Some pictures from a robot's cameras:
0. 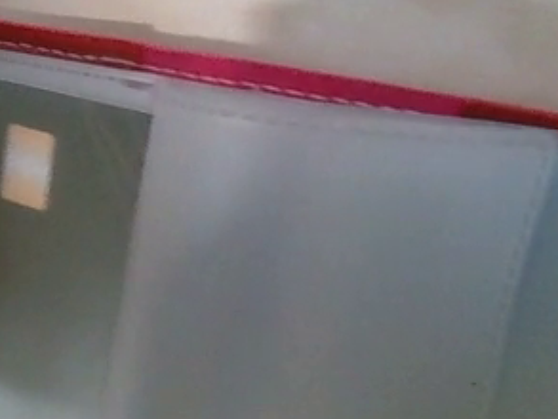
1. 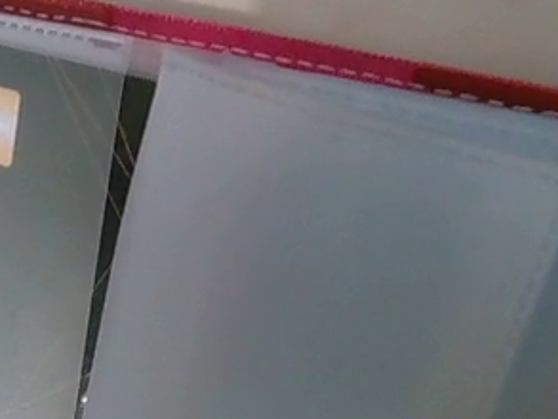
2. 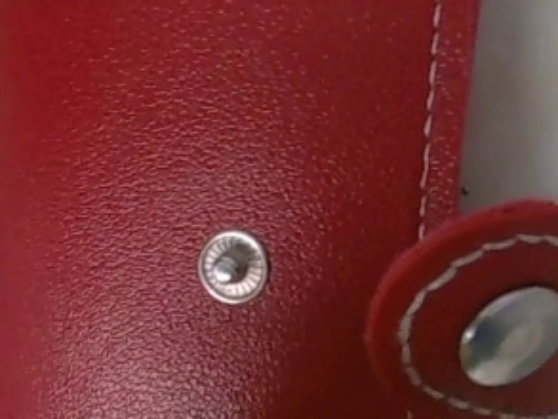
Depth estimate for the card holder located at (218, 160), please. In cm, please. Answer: 9.0 centimetres.
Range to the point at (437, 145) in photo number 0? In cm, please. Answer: 8.4 centimetres.
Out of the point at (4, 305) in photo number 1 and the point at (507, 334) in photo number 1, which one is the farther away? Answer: The point at (4, 305) in photo number 1.
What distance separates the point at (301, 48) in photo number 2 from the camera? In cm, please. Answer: 8.7 centimetres.
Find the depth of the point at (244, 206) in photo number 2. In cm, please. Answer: 8.9 centimetres.
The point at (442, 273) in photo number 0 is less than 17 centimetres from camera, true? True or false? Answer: True.
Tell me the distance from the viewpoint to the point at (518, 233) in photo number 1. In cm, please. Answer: 8.4 centimetres.
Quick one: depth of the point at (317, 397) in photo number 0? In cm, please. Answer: 8.9 centimetres.
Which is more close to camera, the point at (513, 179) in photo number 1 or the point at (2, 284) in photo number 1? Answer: The point at (513, 179) in photo number 1.
